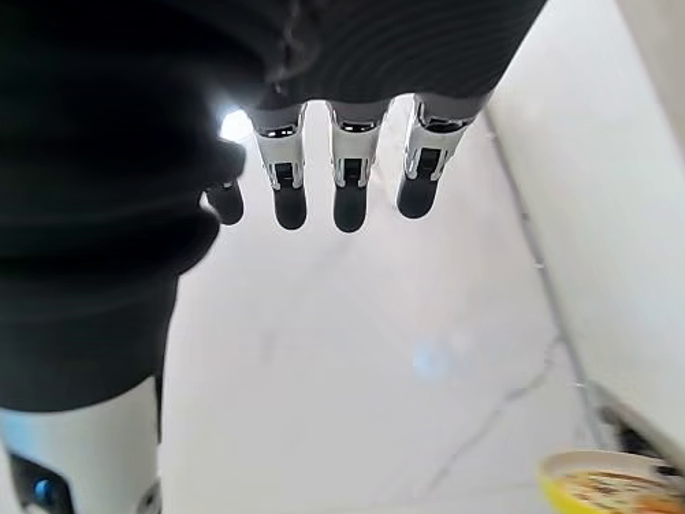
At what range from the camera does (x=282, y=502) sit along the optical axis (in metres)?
0.66

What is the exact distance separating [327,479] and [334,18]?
0.71 m

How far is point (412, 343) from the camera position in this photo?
699 millimetres

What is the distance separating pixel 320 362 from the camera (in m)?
0.70

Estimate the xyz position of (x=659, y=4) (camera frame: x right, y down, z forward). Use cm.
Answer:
(18.0, -14.3, 26.7)

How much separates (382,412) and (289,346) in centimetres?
18.3

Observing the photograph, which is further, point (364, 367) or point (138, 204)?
point (364, 367)

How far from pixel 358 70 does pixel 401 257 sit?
2.130ft

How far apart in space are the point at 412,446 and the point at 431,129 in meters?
0.63

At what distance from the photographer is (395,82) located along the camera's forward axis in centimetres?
9.3

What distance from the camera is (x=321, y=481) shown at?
66.5 centimetres

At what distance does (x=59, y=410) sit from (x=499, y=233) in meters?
0.73

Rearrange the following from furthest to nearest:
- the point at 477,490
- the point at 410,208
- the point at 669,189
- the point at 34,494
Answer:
1. the point at 477,490
2. the point at 669,189
3. the point at 410,208
4. the point at 34,494

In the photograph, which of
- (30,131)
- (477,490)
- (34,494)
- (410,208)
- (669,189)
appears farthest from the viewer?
(477,490)

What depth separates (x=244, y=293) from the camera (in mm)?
734

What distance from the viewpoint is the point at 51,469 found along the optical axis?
2.68 inches

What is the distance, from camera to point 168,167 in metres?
0.06

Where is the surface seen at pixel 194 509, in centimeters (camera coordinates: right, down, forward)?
(-24.2, 41.5, 66.8)

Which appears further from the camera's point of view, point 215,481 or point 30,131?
point 215,481

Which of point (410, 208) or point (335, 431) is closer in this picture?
point (410, 208)

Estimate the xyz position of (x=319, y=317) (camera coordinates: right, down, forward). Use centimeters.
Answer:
(-3.9, 10.4, 71.7)

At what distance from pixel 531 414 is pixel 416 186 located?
2.015ft

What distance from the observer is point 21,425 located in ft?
0.21
